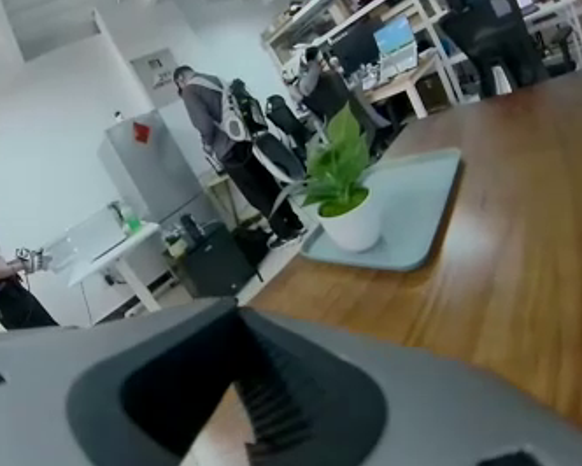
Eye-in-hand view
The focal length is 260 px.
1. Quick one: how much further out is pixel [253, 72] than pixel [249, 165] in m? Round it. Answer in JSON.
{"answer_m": 1.1}
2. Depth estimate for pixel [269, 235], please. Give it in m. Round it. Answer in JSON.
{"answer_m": 2.4}
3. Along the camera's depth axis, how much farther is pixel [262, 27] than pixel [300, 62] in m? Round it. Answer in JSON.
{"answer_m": 1.5}
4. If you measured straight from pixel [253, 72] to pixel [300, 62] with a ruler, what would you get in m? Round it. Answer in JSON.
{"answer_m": 1.8}
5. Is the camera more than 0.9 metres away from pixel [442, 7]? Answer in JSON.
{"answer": true}
